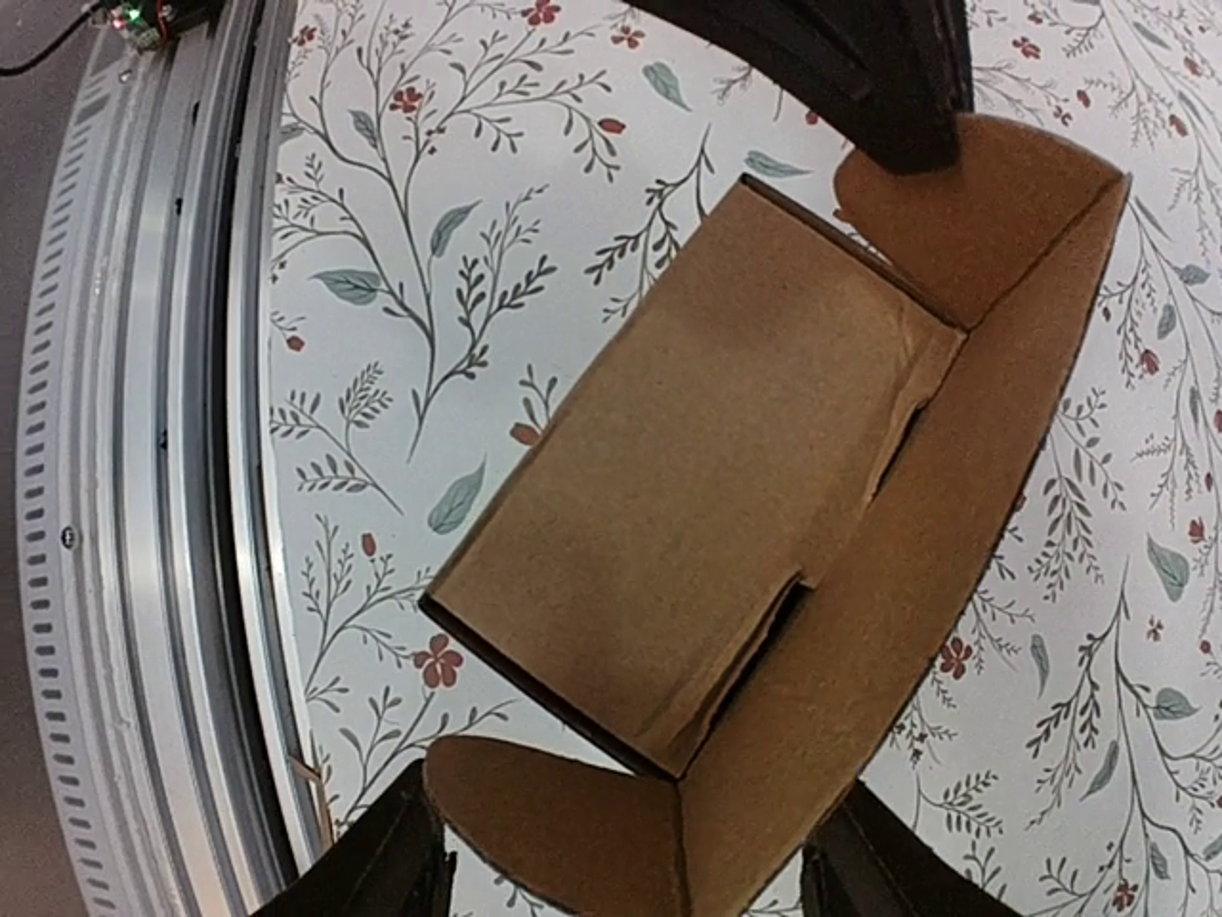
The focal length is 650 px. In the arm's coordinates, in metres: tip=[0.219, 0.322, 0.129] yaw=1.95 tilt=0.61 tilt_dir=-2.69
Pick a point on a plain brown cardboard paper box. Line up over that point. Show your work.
Plain brown cardboard paper box: at (728, 564)
Spot straight below the gripper: (622, 789)
Gap right in the image ≈ 0.020 m
Gap up in the image ≈ 0.036 m
Image right, in the arm's axes = (cos(yaw), sin(yaw)) = (cos(1.95), sin(1.95)) = (-0.370, 0.929)
Image up, in the arm's axes = (-sin(yaw), cos(yaw)) = (-0.929, -0.370)
Move = gap right · image right + gap up · image up = 0.020 · (-0.370, 0.929) + 0.036 · (-0.929, -0.370) = (-0.041, 0.005) m
Target = tip + move = (0.219, 0.322) + (-0.041, 0.005) = (0.178, 0.327) m
Length of the move = √((-0.041)² + 0.005²) = 0.041 m
Already lined up (within 0.02 m)? 0.041 ≥ 0.02, so no
